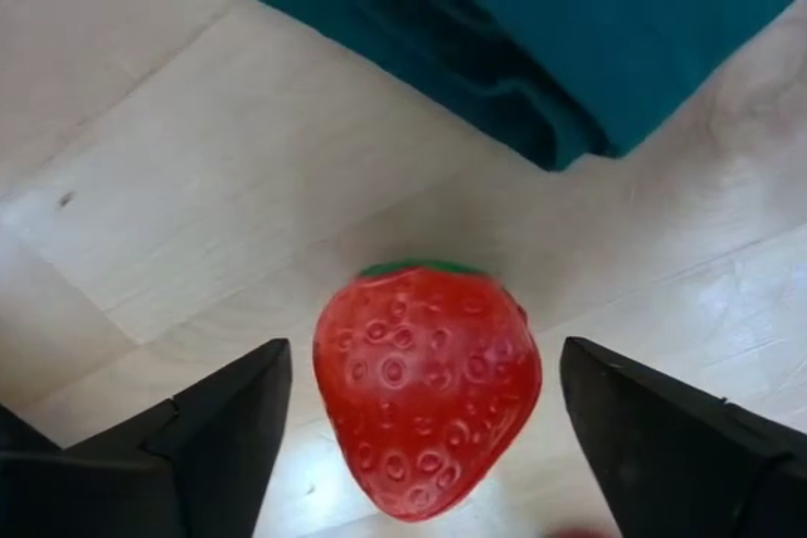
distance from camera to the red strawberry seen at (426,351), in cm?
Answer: approx. 8.3 centimetres
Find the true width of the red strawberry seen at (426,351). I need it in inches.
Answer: approx. 1.6 inches
